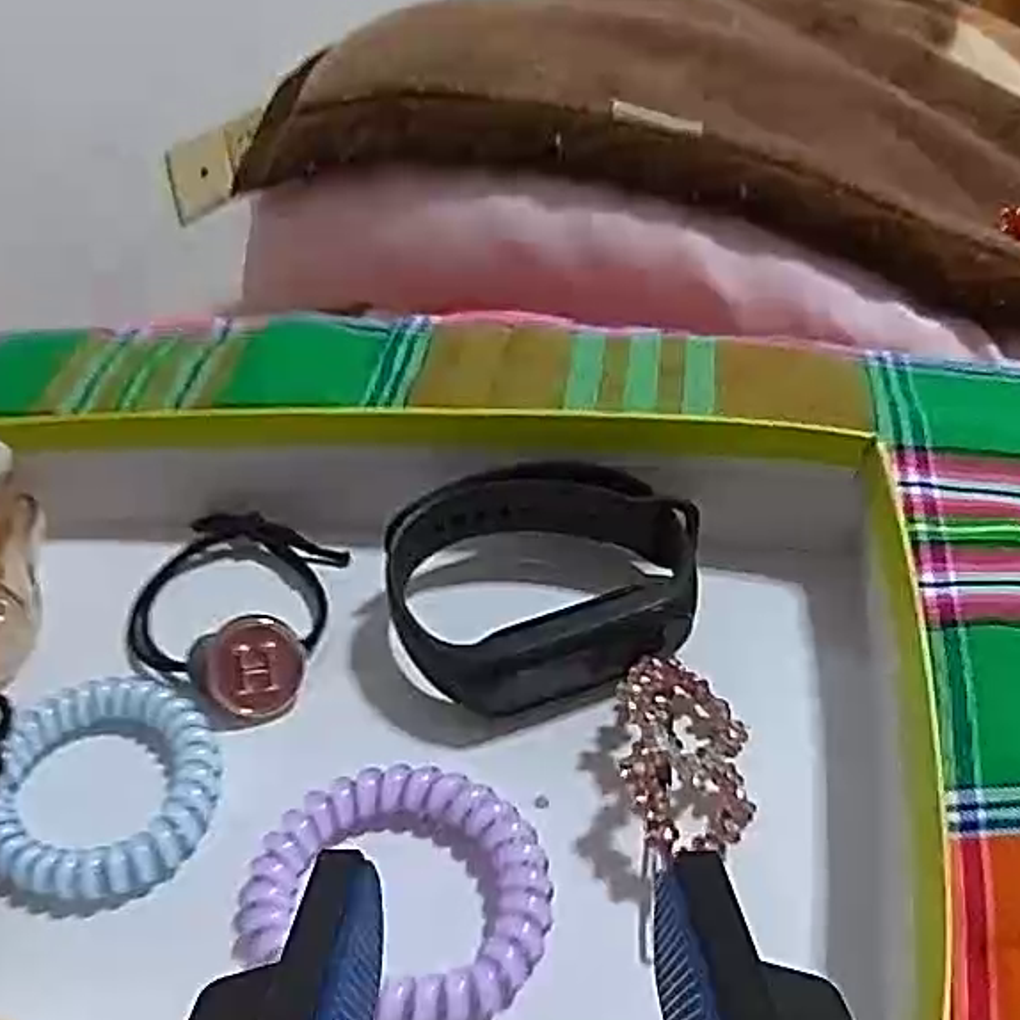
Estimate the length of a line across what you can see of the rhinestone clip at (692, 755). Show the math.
Real size ≈ 2.5 cm
Edge pixels: (620, 775), (749, 740)
Size in the image = sqrt((749 - 620)^2 + (775 - 740)^2) = 134 px
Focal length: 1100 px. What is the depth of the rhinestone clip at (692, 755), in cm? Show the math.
Distance = focal length * real size / size in the image = 1100 * 2.5 / 134 = 20.5 cm
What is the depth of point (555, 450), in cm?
23.9
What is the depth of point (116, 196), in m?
1.062
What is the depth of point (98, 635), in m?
0.245
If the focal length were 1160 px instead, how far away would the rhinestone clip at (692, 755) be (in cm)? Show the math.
Distance = focal length * real size / size in the image = 1160 * 2.5 / 134 = 21.6 cm
